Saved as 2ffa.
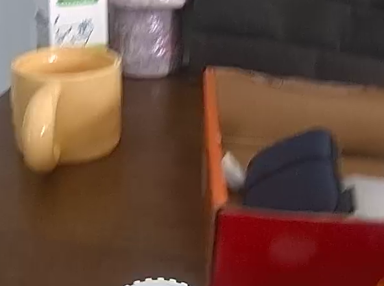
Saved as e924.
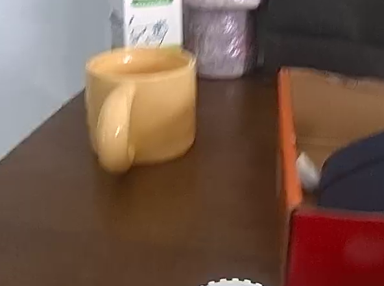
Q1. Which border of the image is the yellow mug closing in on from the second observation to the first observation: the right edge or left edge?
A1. Left edge.

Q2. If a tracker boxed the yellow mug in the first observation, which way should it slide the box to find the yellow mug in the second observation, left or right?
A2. Right.

